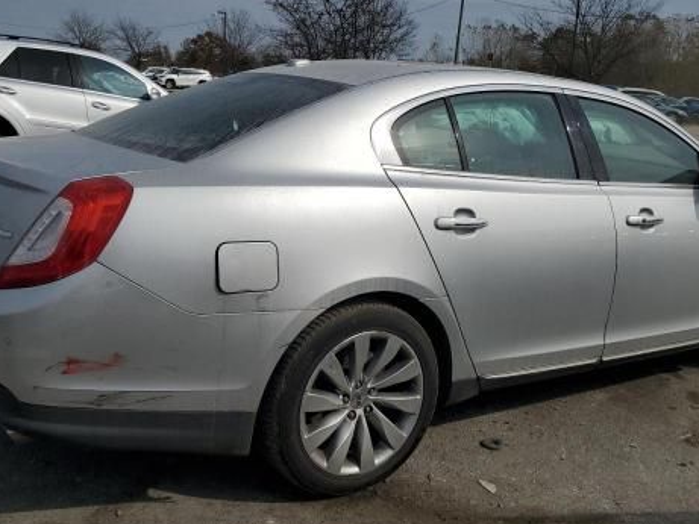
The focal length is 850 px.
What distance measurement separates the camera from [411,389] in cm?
327

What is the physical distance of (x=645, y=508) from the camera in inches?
127

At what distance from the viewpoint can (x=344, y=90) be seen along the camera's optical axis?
3.36 m

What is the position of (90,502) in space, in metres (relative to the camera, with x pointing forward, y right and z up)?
(3.08, -0.93, -0.87)

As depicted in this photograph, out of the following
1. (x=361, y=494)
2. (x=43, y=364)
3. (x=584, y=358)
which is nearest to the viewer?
(x=43, y=364)

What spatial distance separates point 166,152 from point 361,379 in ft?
3.62

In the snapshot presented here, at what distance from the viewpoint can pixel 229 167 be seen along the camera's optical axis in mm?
2926

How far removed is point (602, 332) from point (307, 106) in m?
1.74

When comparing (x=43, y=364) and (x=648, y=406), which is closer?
(x=43, y=364)

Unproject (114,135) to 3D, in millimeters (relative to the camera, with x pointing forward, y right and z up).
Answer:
(3561, -983, 530)

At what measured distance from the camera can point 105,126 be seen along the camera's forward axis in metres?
3.82

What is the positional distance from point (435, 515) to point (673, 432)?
1.51 metres

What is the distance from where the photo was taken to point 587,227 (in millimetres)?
3703

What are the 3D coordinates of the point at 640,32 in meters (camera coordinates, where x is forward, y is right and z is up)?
(45.00, 15.68, 12.37)

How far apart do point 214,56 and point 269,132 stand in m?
64.9

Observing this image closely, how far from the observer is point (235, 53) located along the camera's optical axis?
5746 centimetres

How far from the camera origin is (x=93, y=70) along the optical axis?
10.1 meters

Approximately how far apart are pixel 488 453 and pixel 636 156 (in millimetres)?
1652

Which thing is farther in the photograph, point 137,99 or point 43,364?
point 137,99

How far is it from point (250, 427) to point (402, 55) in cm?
2021

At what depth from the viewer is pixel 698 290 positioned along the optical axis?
167 inches

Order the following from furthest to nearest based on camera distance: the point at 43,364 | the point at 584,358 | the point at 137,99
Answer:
the point at 137,99, the point at 584,358, the point at 43,364

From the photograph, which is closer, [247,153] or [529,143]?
[247,153]
